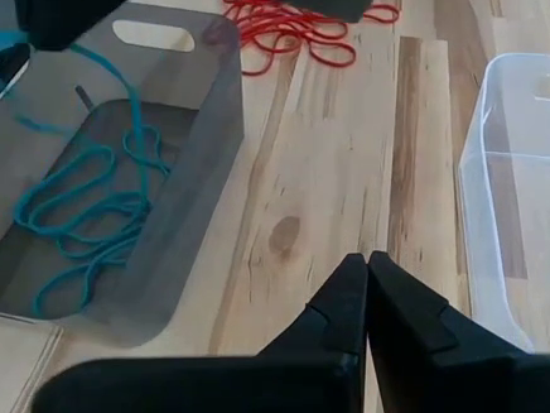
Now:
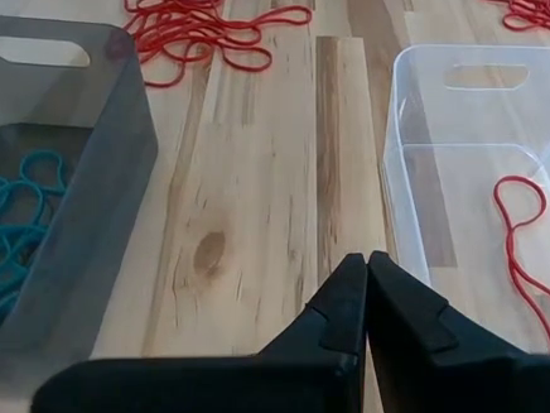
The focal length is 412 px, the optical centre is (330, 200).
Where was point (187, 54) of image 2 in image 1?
[276, 46]
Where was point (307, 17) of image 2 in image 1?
[393, 16]
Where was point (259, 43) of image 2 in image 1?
[344, 39]
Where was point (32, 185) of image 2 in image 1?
[133, 156]
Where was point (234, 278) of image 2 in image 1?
[305, 262]
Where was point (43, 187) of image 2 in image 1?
[143, 159]
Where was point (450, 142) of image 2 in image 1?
[530, 153]
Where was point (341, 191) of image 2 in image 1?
[414, 191]
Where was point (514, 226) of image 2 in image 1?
out of view
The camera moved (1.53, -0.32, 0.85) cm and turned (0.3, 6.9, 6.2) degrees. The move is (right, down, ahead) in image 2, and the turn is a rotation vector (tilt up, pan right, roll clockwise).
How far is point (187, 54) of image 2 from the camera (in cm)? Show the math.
Same point in image 1: (276, 46)
Lens distortion: small
Without the rotation = (276, 46) rotated by (-0.3, -6.9, -6.2) degrees = (208, 54)
Parallax in x = 208 - 187 = 21 px
Pixels from centre = 208 - 330 = -122 px
Depth = (focal length * move right - pixels from centre * move ahead) / parallax = (412 * 1.53 - (-122) * 0.85) / 21 = (630.36 - (-103.7)) / 21 = 734.06 / 21 = 35.0 cm
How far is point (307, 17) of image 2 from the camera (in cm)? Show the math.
Same point in image 1: (393, 16)
Lens distortion: small
Without the rotation = (393, 16) rotated by (-0.3, -6.9, -6.2) degrees = (323, 17)
Parallax in x = 323 - 307 = 16 px
Pixels from centre = 323 - 330 = -7 px
Depth = (focal length * move right - pixels from centre * move ahead) / parallax = (412 * 1.53 - (-7) * 0.85) / 16 = (630.36 - (-5.95)) / 16 = 636.31 / 16 = 39.8 cm
